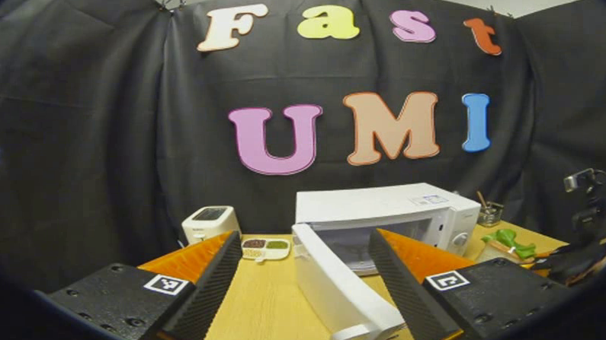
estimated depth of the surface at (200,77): 28.8 inches.
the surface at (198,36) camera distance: 27.5 inches.
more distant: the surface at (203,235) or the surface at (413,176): The surface at (413,176).
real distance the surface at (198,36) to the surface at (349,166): 29.8 inches.
